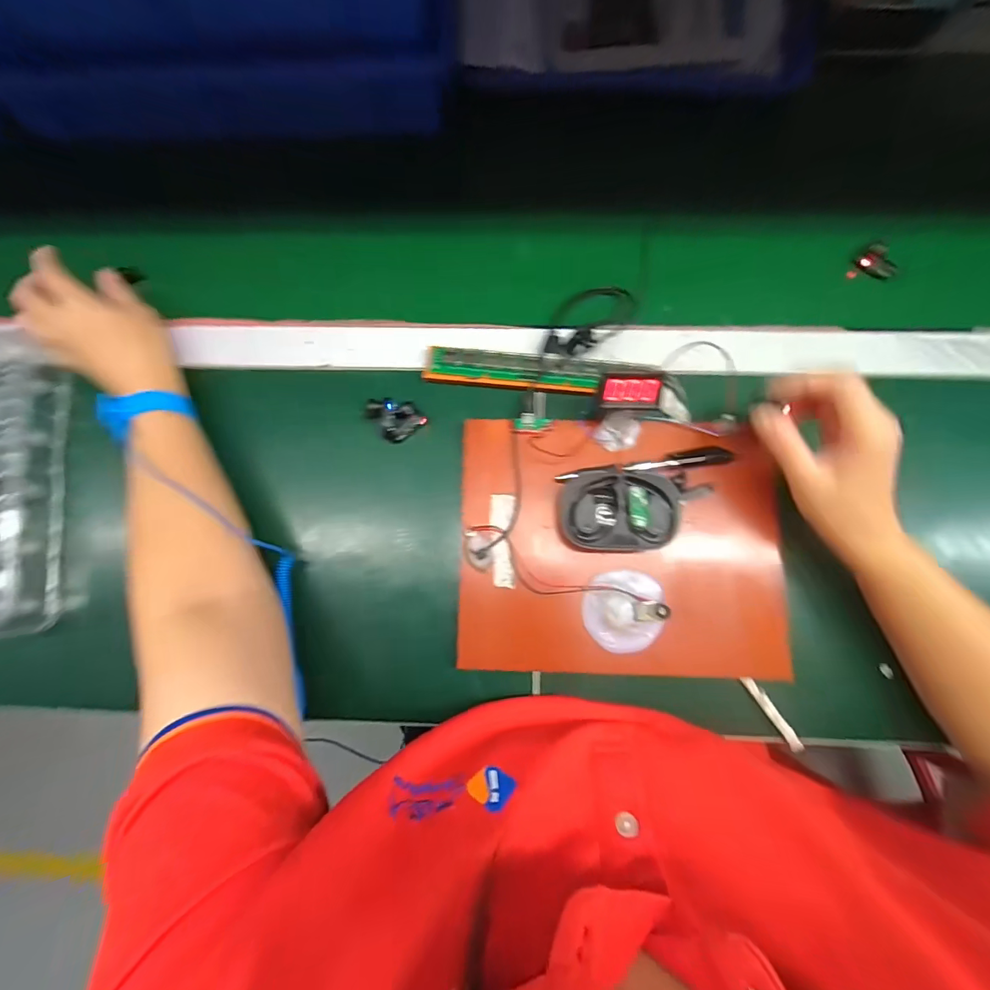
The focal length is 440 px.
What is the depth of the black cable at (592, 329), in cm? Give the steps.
Edges: (541, 352), (630, 292)
True size ≈ 9.4 cm
Size in pixels = √((630 - 541)² + (352 - 292)²) = 107 px
Depth = focal length × true size / size in pixels = 440 × 9.4 / 107 = 38.7 cm
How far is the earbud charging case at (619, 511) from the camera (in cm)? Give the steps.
Edges: (557, 510), (680, 510)
True size ≈ 9.4 cm
Size in pixels = 680 - 557 = 123 px
Depth = focal length × true size / size in pixels = 440 × 9.4 / 123 = 33.6 cm
